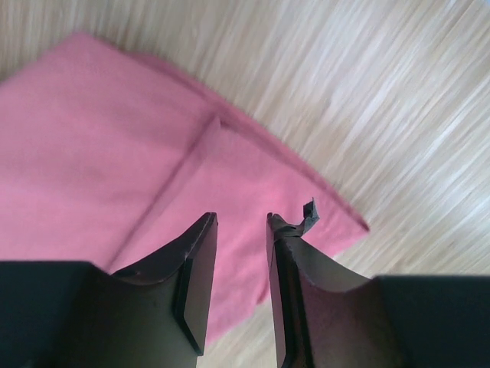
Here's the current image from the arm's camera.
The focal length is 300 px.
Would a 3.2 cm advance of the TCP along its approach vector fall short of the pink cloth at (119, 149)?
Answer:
yes
